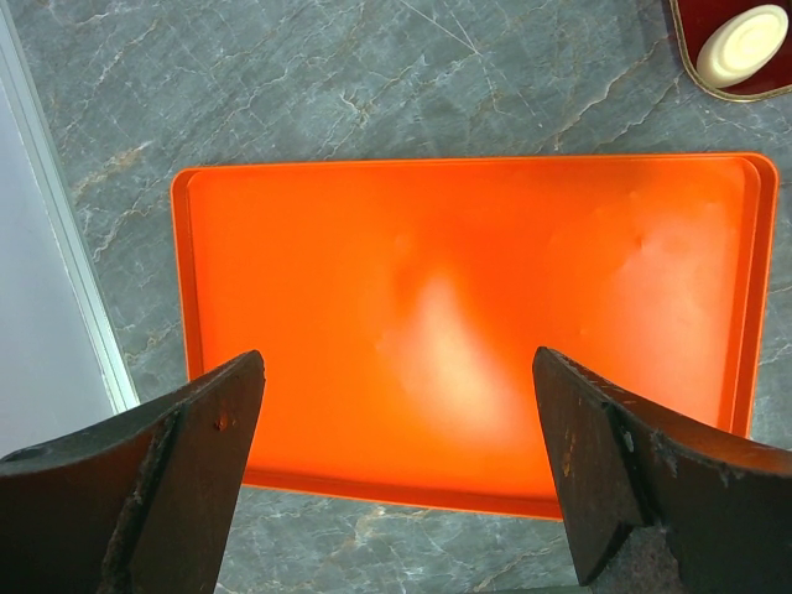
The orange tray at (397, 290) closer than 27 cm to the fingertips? yes
